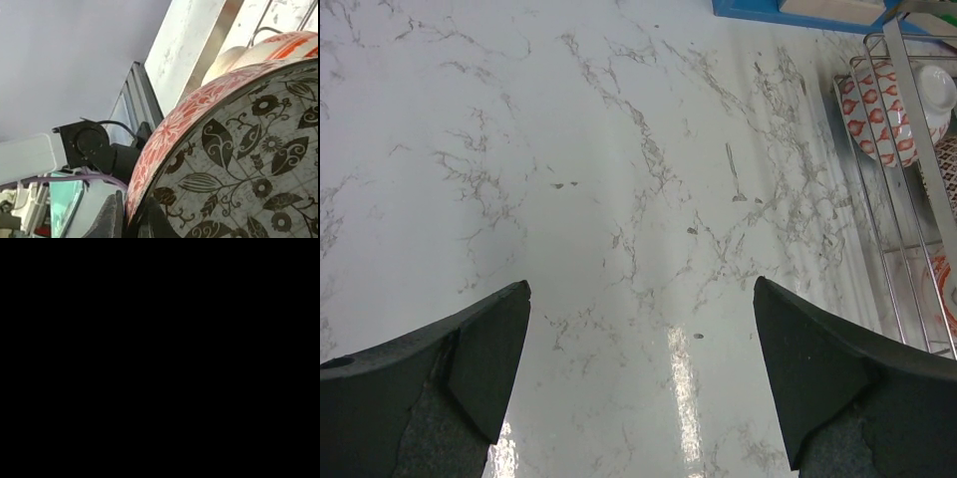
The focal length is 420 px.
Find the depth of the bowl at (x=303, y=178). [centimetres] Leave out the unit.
18.1

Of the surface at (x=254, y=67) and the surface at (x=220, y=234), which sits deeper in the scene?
surface at (x=220, y=234)

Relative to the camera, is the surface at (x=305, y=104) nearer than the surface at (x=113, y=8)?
Yep

